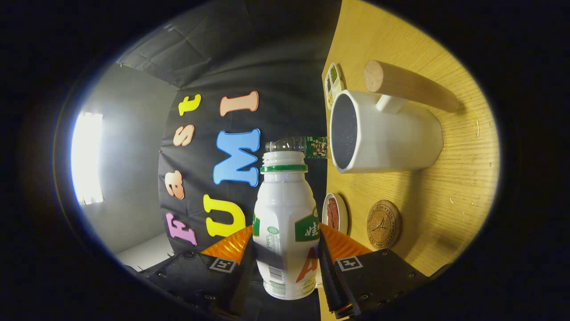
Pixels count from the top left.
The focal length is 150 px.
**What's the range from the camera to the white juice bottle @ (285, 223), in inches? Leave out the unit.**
3.8

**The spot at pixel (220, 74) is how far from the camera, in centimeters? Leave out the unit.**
85.7

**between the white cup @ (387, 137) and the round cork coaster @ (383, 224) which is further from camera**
round cork coaster

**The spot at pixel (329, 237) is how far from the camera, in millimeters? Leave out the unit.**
106

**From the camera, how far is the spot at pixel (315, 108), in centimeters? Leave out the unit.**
81.7

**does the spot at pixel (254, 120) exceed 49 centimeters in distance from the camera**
yes

